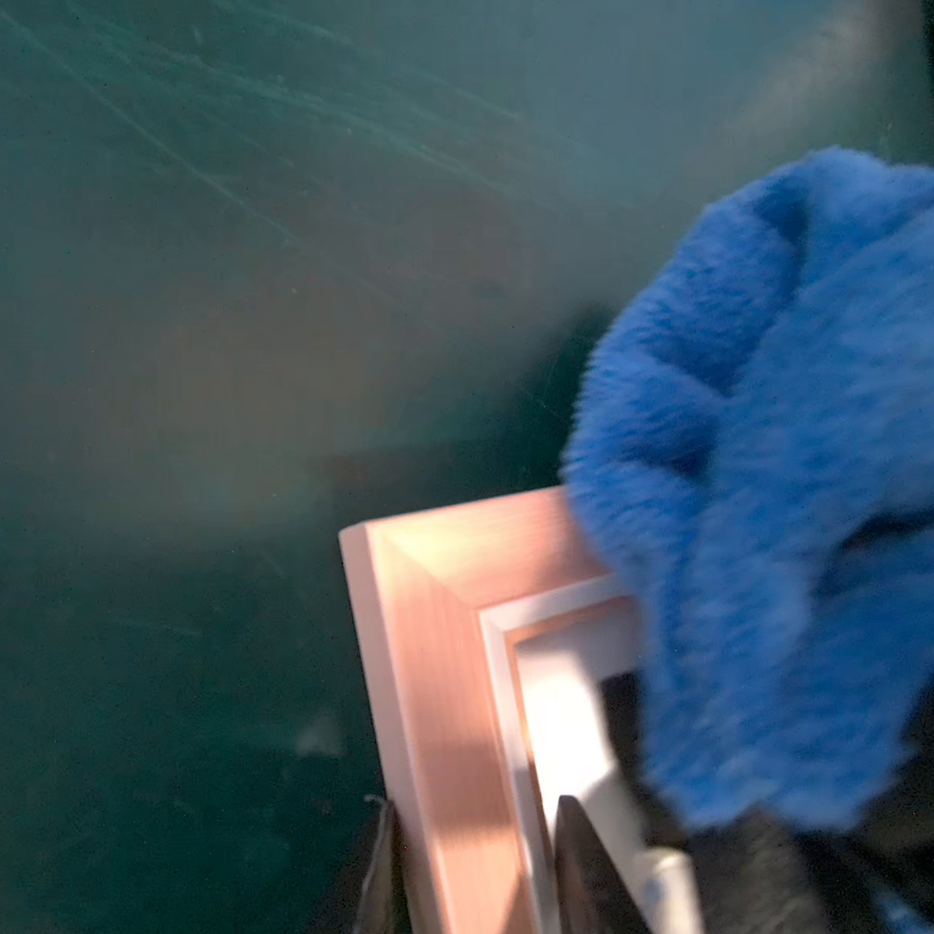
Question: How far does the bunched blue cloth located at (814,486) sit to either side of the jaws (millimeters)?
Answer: right by 42 mm

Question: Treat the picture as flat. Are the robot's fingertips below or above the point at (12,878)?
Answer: above

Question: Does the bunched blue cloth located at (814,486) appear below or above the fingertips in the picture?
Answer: above

